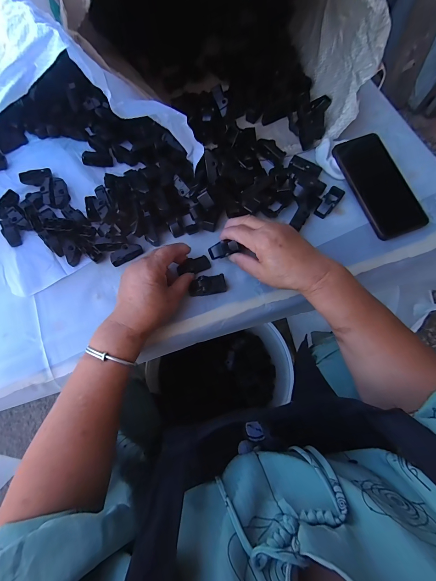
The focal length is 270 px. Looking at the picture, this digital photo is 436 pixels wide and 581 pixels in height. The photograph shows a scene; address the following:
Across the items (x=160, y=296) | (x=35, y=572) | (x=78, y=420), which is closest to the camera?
(x=35, y=572)

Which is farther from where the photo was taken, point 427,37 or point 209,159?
point 427,37

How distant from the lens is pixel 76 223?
37.4 cm

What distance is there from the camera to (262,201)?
1.301 feet

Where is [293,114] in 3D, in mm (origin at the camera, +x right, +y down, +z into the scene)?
(127, -300, 458)

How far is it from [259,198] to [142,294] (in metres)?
0.225

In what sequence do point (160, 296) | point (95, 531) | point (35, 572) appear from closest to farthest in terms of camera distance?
point (35, 572) < point (95, 531) < point (160, 296)

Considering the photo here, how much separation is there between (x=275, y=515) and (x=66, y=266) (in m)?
0.379

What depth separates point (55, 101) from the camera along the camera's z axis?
16.63 inches

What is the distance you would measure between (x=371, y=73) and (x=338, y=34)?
0.144 metres

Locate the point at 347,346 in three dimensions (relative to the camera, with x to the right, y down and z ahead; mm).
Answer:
(152, 67, 326)

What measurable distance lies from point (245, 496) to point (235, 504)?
0.45 inches

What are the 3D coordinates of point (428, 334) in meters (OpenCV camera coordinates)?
(0.652, 0.135, 0.869)

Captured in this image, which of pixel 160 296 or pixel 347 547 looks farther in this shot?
pixel 160 296

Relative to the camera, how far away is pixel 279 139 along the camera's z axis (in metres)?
0.460

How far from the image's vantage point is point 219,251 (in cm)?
36.4

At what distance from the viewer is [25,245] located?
38.0 centimetres

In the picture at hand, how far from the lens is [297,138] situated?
1.487ft

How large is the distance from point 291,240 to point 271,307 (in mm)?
96

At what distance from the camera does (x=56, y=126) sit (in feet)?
1.387

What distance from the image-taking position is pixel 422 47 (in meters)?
1.002

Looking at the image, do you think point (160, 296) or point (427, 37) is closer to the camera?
point (160, 296)

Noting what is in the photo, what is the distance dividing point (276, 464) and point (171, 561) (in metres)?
0.127
